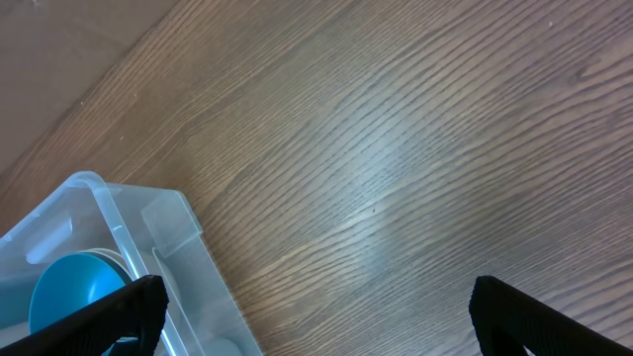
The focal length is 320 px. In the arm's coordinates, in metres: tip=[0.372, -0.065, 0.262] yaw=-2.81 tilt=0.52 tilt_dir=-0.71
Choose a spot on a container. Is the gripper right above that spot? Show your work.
Container: pixel (57, 228)
Where the gripper would land: (383, 211)
Error right in the picture ~ -0.359 m
Error up in the picture ~ -0.022 m
Picture right, in the arm's axes = (cos(yaw), sin(yaw)) = (cos(-2.81), sin(-2.81)) = (-0.946, -0.326)
Picture up, in the arm's axes = (-sin(yaw), cos(yaw)) = (0.326, -0.946)
Move = error right * picture right + error up * picture up = -0.359 * (-0.946, -0.326) + (-0.022) * (0.326, -0.946) = (0.332, 0.138) m
New position = tip + move = (0.372, -0.065) + (0.332, 0.138) = (0.704, 0.073) m
Length of the move = sqrt(0.332**2 + 0.138**2) = 0.360 m
Lined up (within 0.02 m)? 0.360 >= 0.02, so no
